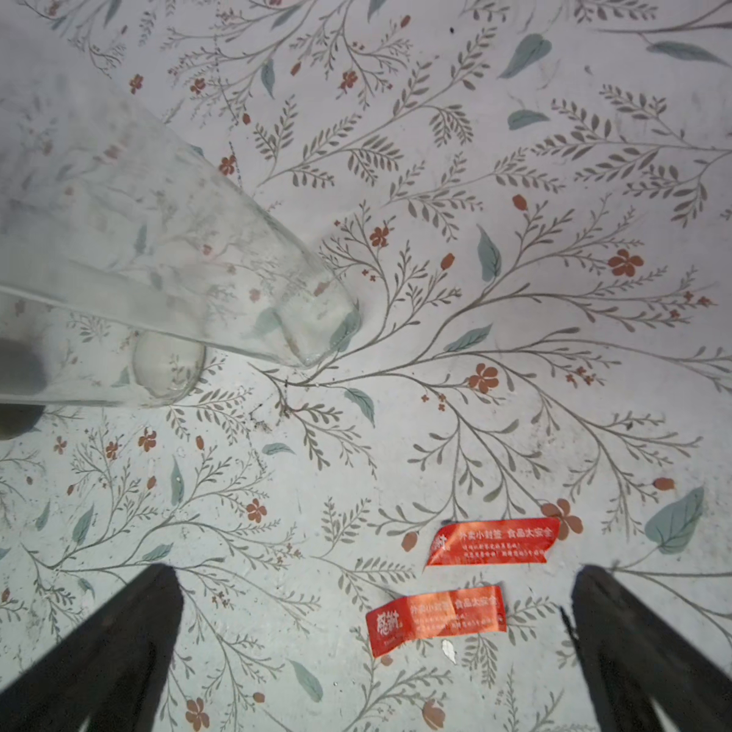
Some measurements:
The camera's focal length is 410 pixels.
Q: fingertip offset to the red label at (460, 611) in gripper frame?
[a] 4.4cm right, 12.2cm down, 7.7cm forward
[b] 4.4cm right, 12.2cm up, 7.7cm forward
[c] 4.4cm left, 12.2cm down, 7.7cm forward
[d] 4.4cm left, 12.2cm up, 7.7cm forward
Answer:
[a] 4.4cm right, 12.2cm down, 7.7cm forward
